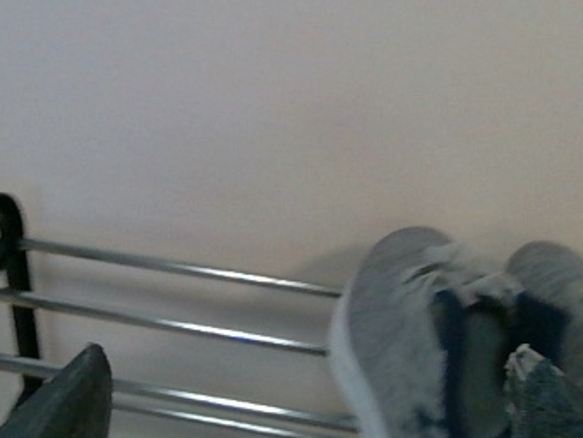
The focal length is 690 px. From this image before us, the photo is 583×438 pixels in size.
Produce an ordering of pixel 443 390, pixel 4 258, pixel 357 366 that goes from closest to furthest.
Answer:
pixel 443 390
pixel 357 366
pixel 4 258

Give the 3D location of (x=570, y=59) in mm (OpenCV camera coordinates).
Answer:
(160, -92, 407)

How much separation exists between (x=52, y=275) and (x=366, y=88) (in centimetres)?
26.9

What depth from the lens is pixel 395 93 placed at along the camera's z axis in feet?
1.370

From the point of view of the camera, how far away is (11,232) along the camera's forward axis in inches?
18.20

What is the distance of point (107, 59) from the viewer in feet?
1.371

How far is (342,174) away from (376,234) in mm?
53

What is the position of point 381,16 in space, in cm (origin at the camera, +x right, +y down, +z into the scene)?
(5.1, -11.5, 39.4)

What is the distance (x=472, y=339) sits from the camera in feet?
1.021

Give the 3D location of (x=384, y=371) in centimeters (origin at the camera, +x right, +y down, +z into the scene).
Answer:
(4.6, 7.6, 34.6)

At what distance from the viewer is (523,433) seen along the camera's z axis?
95 mm

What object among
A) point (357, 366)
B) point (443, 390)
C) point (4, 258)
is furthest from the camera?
point (4, 258)

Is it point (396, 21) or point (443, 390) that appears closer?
point (443, 390)

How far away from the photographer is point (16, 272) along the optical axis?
0.480 meters

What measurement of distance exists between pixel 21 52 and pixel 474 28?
275mm

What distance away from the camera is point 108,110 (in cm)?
43.6

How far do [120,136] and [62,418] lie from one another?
0.383 meters

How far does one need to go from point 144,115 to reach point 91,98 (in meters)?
0.036

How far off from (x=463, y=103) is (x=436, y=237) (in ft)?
0.296

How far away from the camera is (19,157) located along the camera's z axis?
46.1 cm

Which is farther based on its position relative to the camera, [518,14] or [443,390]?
[518,14]

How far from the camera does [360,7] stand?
39.2 cm

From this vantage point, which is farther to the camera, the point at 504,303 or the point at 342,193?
the point at 342,193
